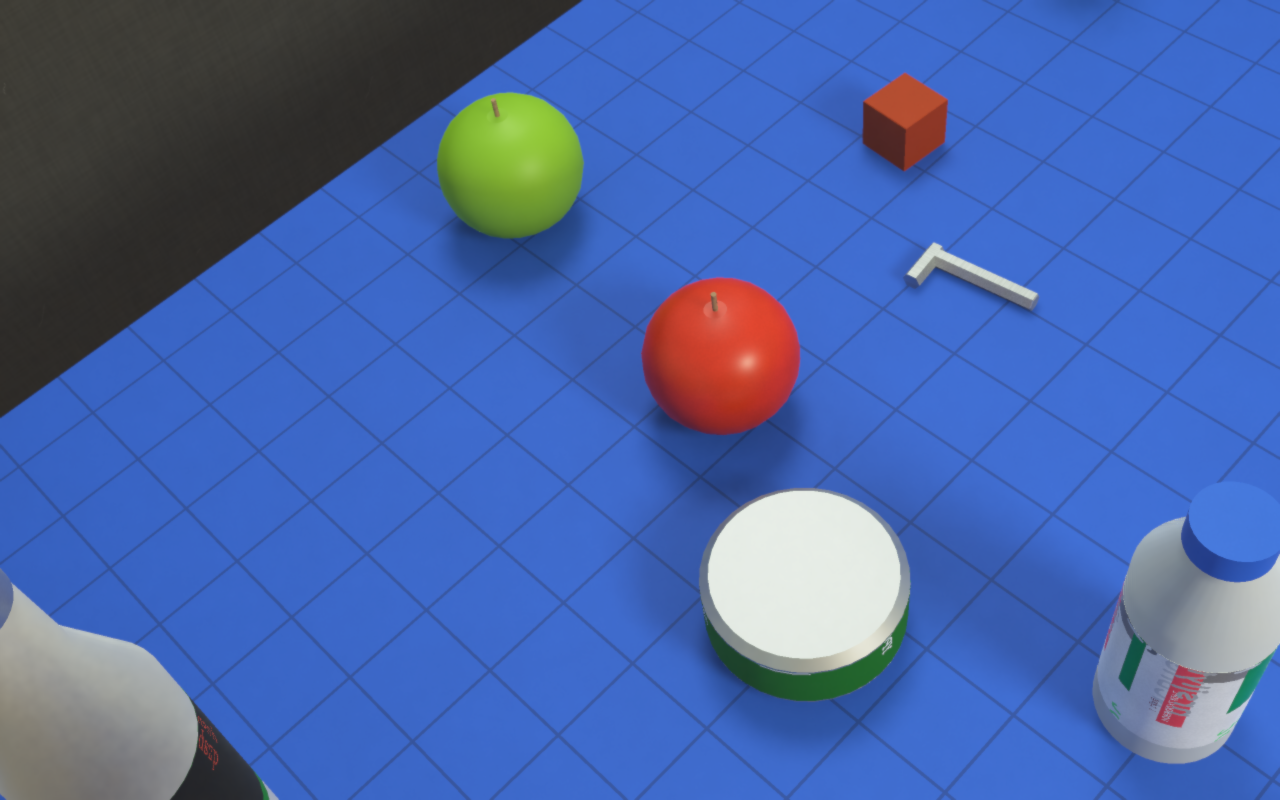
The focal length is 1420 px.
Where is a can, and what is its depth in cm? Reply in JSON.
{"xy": [805, 594], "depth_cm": 56.4}
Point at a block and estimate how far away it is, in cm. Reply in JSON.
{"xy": [904, 121], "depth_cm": 72.2}
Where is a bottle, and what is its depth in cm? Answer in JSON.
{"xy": [1193, 626], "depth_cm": 46.7}
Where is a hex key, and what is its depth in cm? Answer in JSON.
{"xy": [968, 275], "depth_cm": 68.8}
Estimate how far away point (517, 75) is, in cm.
82.5
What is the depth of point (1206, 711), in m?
0.503
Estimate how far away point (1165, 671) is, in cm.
49.0
